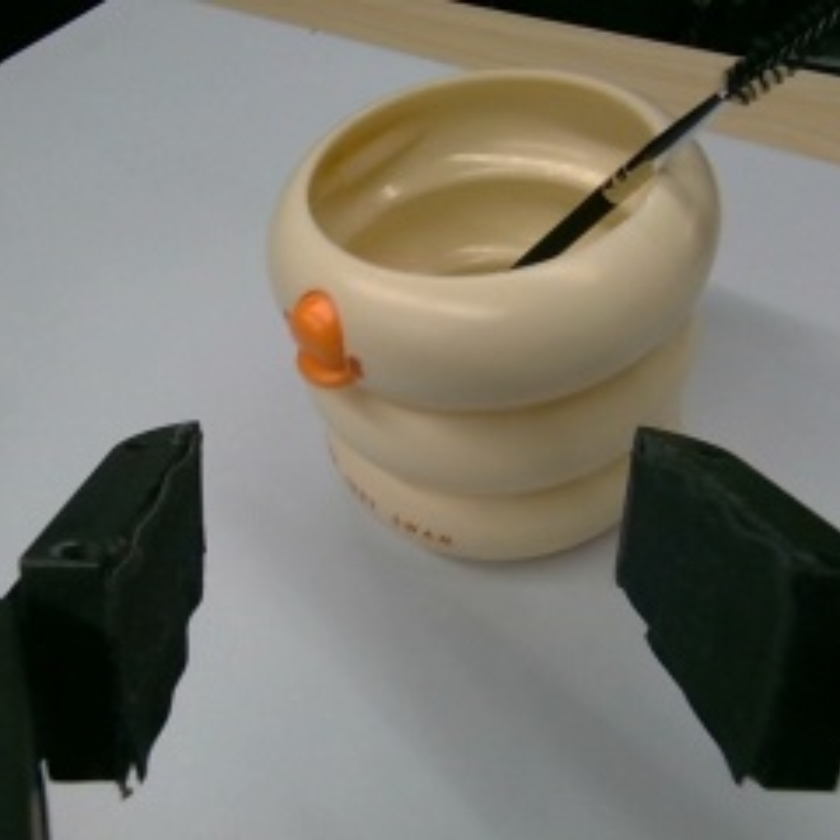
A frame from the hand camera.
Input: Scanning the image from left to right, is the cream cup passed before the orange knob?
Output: no
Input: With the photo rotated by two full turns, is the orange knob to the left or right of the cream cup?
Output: left
